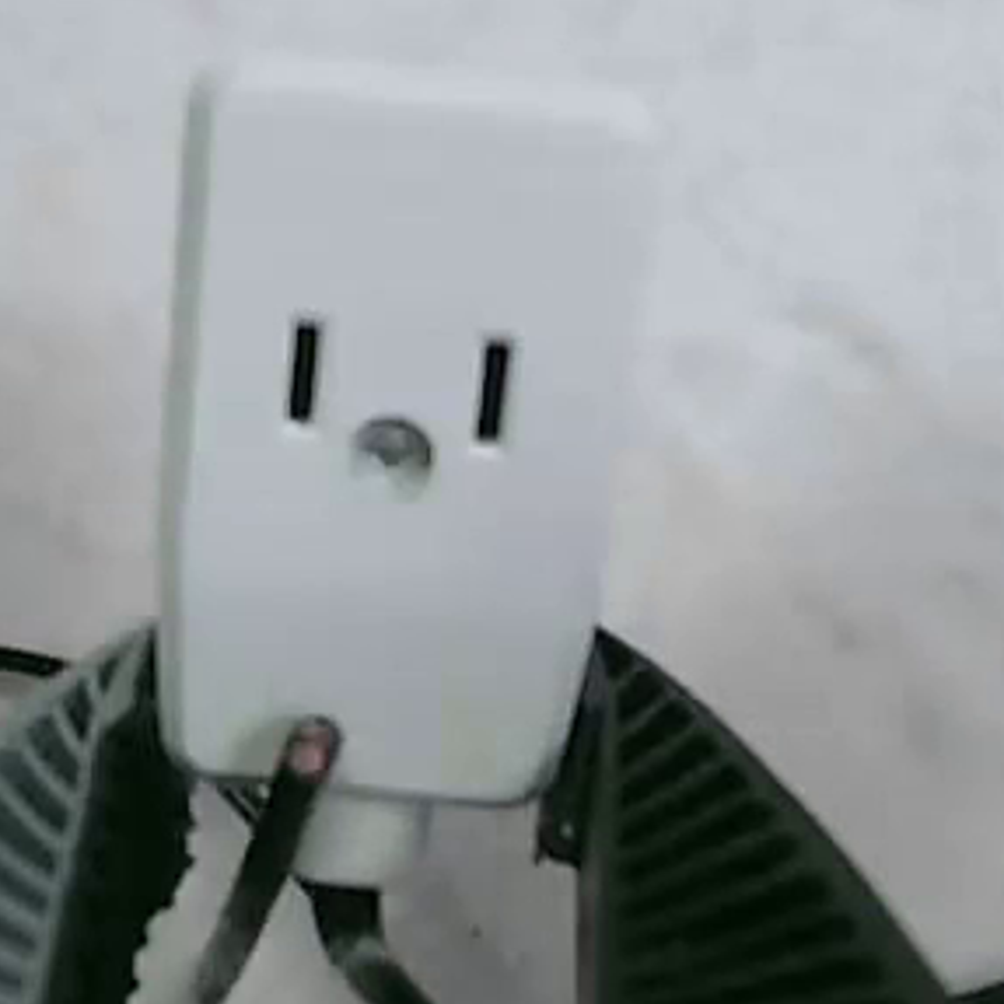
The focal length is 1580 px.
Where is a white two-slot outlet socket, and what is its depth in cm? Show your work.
Location: (411, 271)
Endpoints: (358, 789), (429, 79)
Apparent size = sqrt((429 - 358)^2 + (789 - 79)^2) = 714 px
True size ≈ 4.9 cm
Distance = focal length * true size / apparent size = 1580 * 4.9 / 714 = 10.8 cm
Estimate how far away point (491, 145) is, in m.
0.10
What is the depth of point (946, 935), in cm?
20.5
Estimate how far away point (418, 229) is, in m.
0.10
